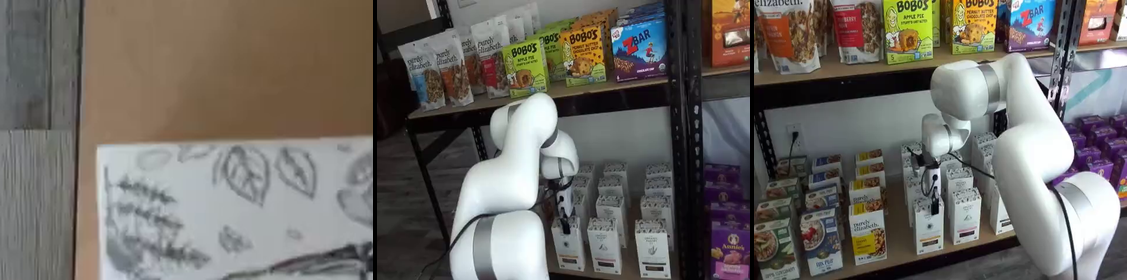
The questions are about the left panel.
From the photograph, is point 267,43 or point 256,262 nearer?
point 256,262

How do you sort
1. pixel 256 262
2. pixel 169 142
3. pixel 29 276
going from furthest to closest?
pixel 29 276, pixel 169 142, pixel 256 262

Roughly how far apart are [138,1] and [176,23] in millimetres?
17

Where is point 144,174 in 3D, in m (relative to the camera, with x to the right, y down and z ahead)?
(-0.006, 0.005, 0.136)

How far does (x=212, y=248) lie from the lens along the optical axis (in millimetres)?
134

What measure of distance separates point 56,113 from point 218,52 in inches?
3.98

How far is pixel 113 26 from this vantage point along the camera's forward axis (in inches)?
12.69

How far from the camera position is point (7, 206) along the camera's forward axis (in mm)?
387

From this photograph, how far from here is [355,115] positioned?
0.325 metres

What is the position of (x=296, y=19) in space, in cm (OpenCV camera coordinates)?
(4.0, -4.4, 32.6)

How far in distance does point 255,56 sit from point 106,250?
0.199 meters

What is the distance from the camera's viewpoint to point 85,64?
1.053 ft

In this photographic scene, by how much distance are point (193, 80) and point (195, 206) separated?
7.48 inches

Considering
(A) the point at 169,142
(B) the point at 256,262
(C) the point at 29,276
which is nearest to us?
(B) the point at 256,262

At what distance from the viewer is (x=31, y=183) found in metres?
0.389

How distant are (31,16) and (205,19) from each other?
10.6cm

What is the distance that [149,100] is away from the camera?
0.320 m

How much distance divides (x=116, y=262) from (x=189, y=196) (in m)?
0.016

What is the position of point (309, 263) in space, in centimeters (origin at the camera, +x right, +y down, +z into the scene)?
(1.9, 1.9, 13.3)

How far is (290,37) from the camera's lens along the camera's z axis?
0.326 metres

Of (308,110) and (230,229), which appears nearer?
(230,229)

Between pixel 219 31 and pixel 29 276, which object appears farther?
pixel 29 276

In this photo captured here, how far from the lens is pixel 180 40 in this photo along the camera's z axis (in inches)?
12.72
